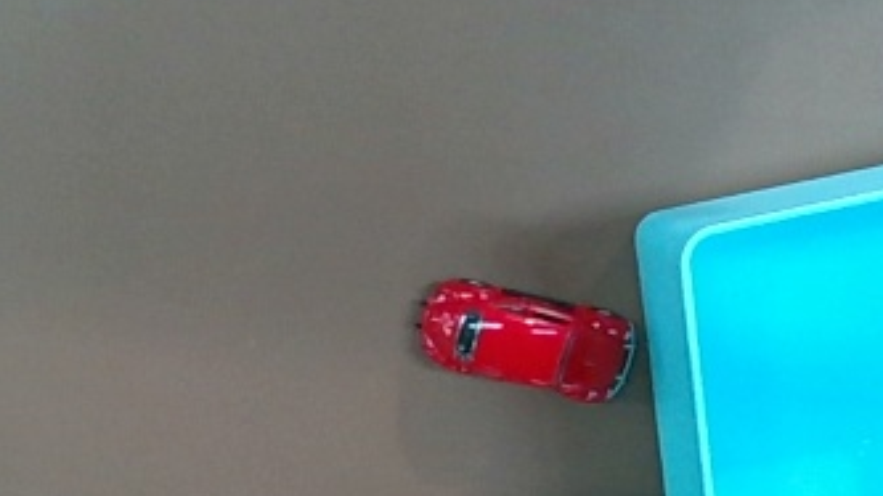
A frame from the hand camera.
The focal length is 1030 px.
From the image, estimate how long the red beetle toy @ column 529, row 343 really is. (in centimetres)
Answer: 11.3
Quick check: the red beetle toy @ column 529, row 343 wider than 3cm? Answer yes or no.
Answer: Yes.
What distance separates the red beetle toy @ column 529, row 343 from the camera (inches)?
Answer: 20.0
